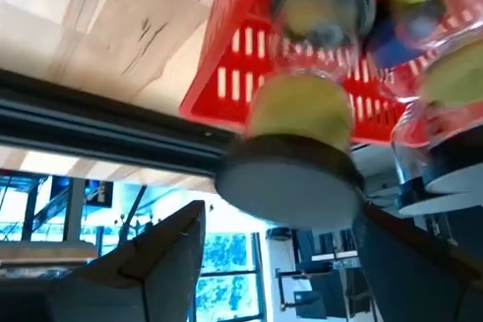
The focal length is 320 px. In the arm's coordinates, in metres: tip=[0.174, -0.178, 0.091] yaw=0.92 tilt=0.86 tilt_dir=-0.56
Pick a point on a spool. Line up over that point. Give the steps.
Spool: pixel (293, 149)
Where the gripper would land: (280, 215)
Offset right in the picture ≈ 0.004 m
Offset up in the picture ≈ 0.023 m
Picture right, in the arm's axes = (cos(yaw), sin(yaw)) = (cos(0.92), sin(0.92)) = (0.606, 0.796)
Picture up, in the arm's axes = (-sin(yaw), cos(yaw)) = (-0.796, 0.606)
Move = offset right × picture right + offset up × picture up = 0.004 × (0.606, 0.796) + 0.023 × (-0.796, 0.606) = (-0.016, 0.017) m
Goal = tip + move = (0.174, -0.178) + (-0.016, 0.017) = (0.158, -0.161) m
Distance to move = √((-0.016)² + 0.017²) = 0.023 m
Already lined up (within 0.02 m)? 0.023 ≥ 0.02, so no
